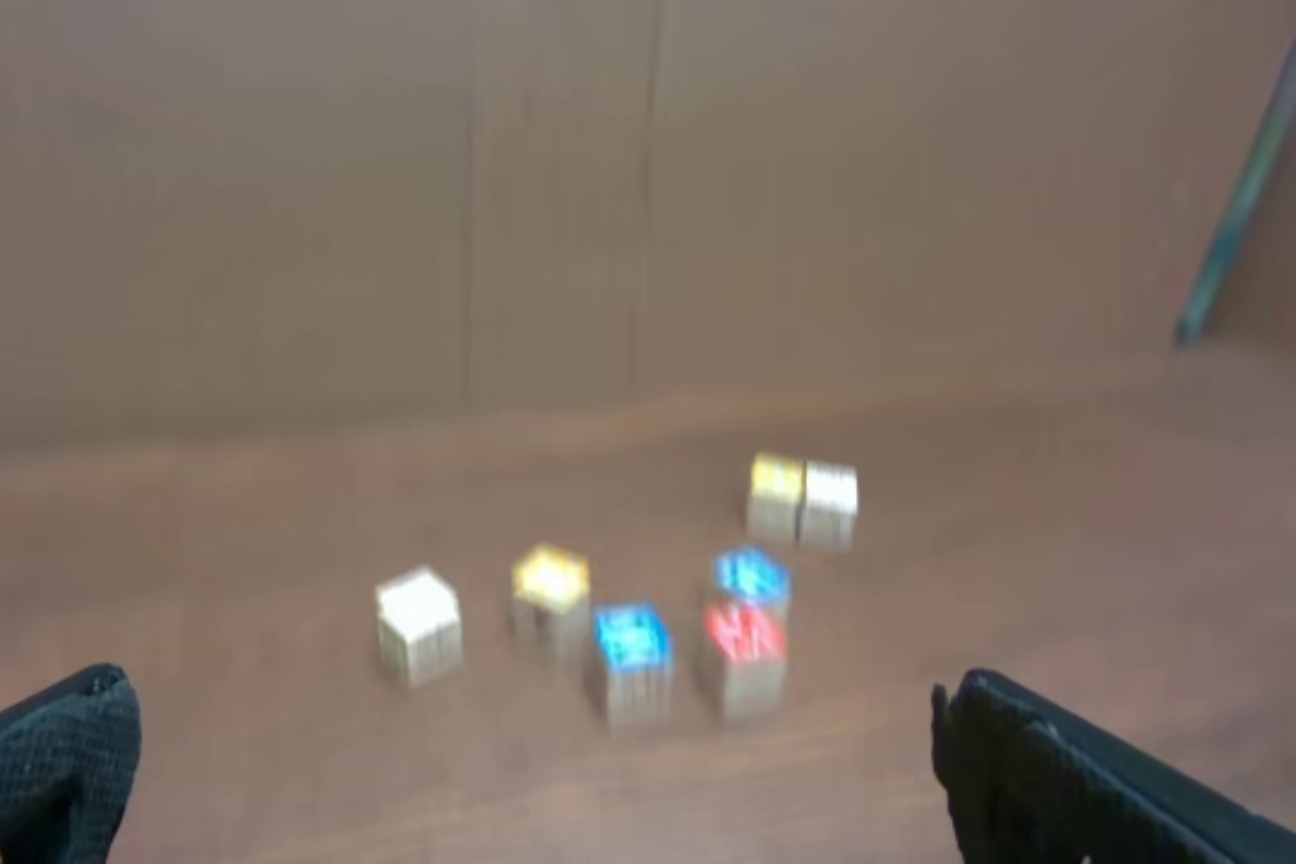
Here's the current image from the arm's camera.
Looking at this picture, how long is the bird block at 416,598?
about 5 centimetres
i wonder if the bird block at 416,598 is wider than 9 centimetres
nope
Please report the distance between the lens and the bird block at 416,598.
about 37 centimetres
